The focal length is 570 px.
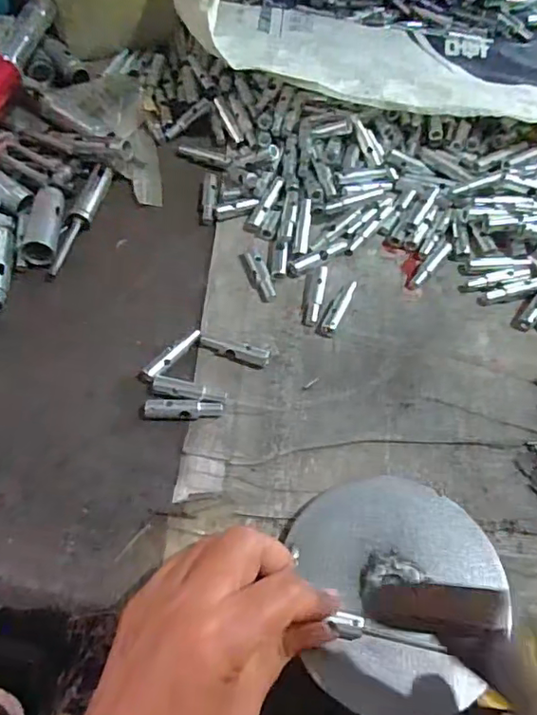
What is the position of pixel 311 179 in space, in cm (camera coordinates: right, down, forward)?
(3.6, -15.0, 48.0)

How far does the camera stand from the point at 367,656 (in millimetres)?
299

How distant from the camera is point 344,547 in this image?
328 mm

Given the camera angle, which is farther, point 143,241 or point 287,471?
point 143,241

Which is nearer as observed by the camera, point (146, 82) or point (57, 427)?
point (57, 427)

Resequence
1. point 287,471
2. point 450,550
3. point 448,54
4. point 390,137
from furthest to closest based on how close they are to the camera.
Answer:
point 448,54
point 390,137
point 287,471
point 450,550

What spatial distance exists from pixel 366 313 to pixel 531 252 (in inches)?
5.94

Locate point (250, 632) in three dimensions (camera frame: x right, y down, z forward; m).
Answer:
(-0.008, 0.124, 0.257)

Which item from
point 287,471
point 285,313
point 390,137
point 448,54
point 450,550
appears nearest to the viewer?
point 450,550

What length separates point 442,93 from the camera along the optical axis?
1.632ft

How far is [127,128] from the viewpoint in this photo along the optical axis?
1.731ft

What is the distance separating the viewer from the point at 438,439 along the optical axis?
1.234 feet

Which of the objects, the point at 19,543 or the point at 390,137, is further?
the point at 390,137

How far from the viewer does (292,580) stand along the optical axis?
0.276 meters

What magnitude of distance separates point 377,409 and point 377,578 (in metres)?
0.113

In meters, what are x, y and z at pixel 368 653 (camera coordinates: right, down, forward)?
(0.053, 0.156, 0.300)

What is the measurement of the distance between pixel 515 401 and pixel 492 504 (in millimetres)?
82

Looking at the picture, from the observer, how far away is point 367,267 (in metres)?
0.455

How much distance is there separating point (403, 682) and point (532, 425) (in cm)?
18.8

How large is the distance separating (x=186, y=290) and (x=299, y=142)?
0.543ft

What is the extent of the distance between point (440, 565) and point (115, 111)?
18.34 inches

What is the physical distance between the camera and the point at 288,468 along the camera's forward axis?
36.2 centimetres

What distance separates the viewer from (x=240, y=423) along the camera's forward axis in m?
0.380
